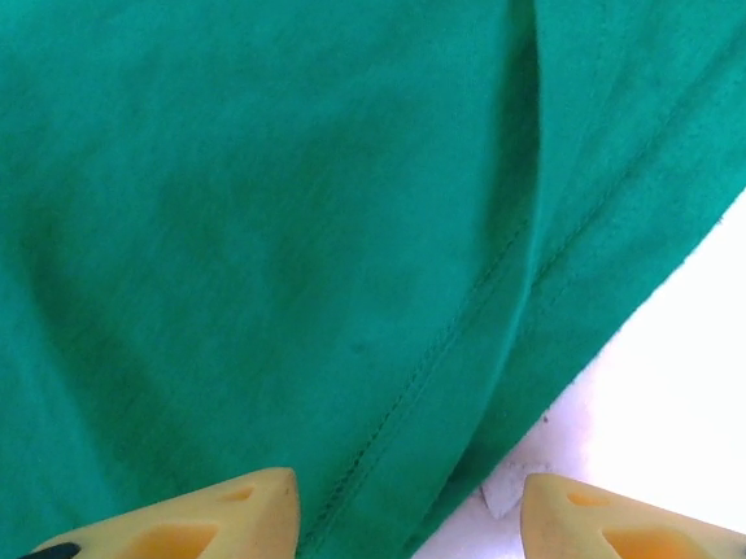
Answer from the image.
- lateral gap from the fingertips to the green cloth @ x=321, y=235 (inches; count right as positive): -0.7
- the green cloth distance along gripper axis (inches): 1.3
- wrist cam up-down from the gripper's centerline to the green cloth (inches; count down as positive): -1.5
